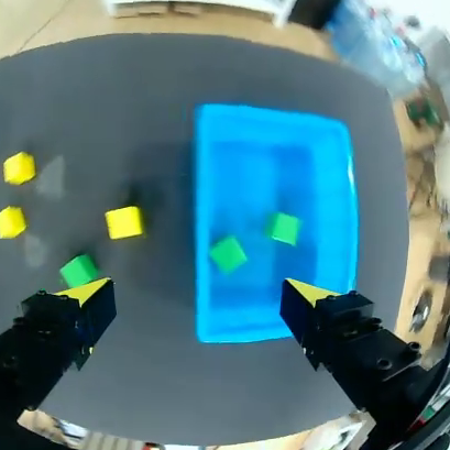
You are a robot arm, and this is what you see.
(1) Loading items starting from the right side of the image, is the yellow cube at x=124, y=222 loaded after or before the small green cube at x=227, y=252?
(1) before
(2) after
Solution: (2)
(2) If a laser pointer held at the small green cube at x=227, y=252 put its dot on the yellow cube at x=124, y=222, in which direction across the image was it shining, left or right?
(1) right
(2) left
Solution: (2)
